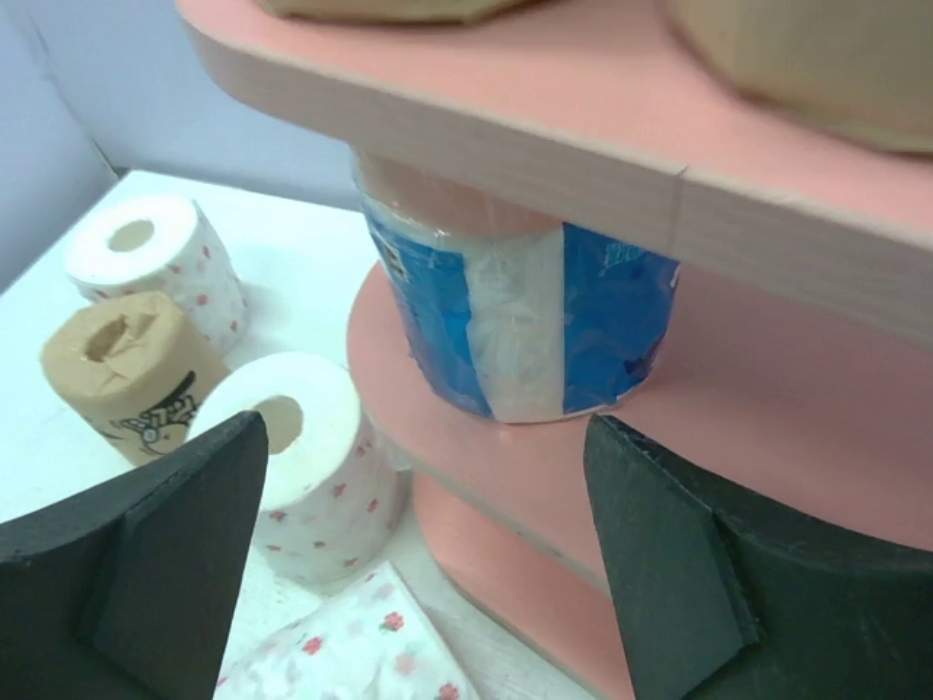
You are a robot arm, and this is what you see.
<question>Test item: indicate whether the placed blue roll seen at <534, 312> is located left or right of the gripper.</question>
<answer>It's right for the placed blue roll seen at <534, 312>.</answer>
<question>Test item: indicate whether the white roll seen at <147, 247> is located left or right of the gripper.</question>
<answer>It's left for the white roll seen at <147, 247>.</answer>
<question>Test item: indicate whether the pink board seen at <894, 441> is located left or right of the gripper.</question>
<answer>It's right for the pink board seen at <894, 441>.</answer>
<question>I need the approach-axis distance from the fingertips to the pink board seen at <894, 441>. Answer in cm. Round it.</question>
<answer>Still 4 centimeters.</answer>
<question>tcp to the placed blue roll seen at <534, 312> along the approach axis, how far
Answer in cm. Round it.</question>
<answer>I'd say 5 centimeters.</answer>
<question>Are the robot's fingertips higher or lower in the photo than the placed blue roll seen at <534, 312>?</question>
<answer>In the photo, the robot's fingertips appear lower than the placed blue roll seen at <534, 312>.</answer>
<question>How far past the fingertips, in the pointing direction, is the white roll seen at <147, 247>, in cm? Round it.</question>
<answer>30 centimeters along the approach axis.</answer>
